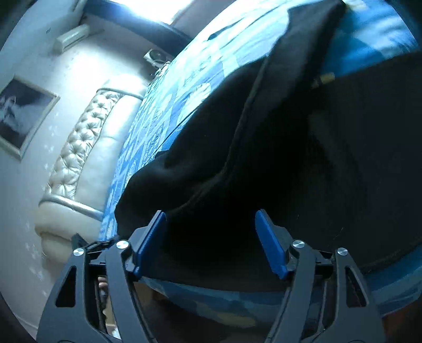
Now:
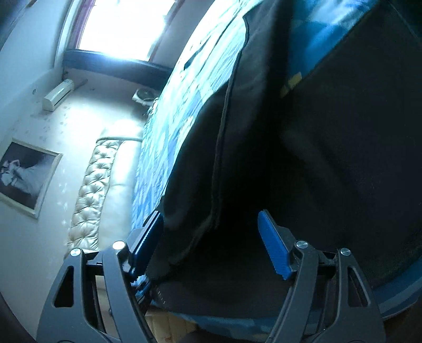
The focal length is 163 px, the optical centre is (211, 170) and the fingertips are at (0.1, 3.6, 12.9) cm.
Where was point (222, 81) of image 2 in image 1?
[251, 58]
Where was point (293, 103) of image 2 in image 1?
[322, 95]
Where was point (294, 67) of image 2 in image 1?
[328, 68]
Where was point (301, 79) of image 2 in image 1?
[334, 79]
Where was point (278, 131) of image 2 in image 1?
[304, 114]
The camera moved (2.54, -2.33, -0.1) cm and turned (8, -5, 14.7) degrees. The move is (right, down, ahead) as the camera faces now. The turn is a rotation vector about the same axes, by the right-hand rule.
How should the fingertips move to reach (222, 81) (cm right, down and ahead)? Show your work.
Same point in image 1: (251, 58)
Lens distortion: too large to triangulate
Depth by eye ≈ 27.4 cm
Right of the camera ≈ 2.2 cm
Down from the camera ≈ -16.8 cm
From the fingertips = (right, down, depth) - fingertips = (2.2, -16.8, 27.4) - (0.1, 3.6, 12.9) = (2.1, -20.4, 14.5) cm
Between the fingers? no
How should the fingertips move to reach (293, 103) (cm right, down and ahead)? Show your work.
Same point in image 1: (322, 95)
Lens distortion: too large to triangulate
Depth by eye ≈ 12.3 cm
Right of the camera ≈ 7.4 cm
Down from the camera ≈ -6.0 cm
From the fingertips = (right, down, depth) - fingertips = (7.4, -6.0, 12.3) - (0.1, 3.6, 12.9) = (7.3, -9.6, -0.6) cm
Between the fingers? no
